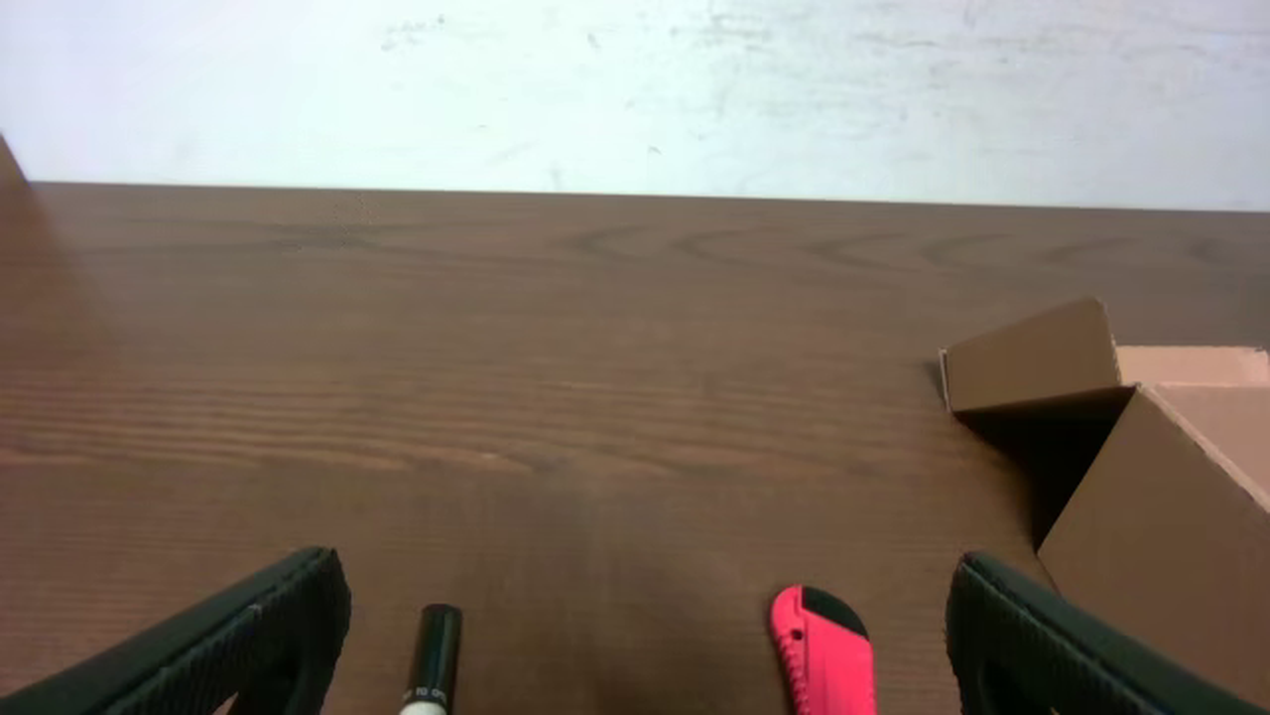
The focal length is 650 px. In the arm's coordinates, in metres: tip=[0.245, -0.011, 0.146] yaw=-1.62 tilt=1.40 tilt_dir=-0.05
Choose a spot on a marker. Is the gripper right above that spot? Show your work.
Marker: at (433, 668)
Spot straight below the gripper: below the image
Error right in the image ≈ -0.068 m
Error up in the image ≈ 0.062 m
Image right, in the arm's axes = (cos(yaw), sin(yaw)) = (cos(-1.62), sin(-1.62)) = (-0.049, -0.999)
Image up, in the arm's axes = (-sin(yaw), cos(yaw)) = (0.999, -0.049)
Move = error right × image right + error up × image up = -0.068 × (-0.049, -0.999) + 0.062 × (0.999, -0.049) = (0.065, 0.065) m
Goal = tip + move = (0.245, -0.011) + (0.065, 0.065) = (0.310, 0.054) m
Distance to move = √(0.065² + 0.065²) = 0.092 m
Lined up (within 0.02 m)? 0.092 ≥ 0.02, so no
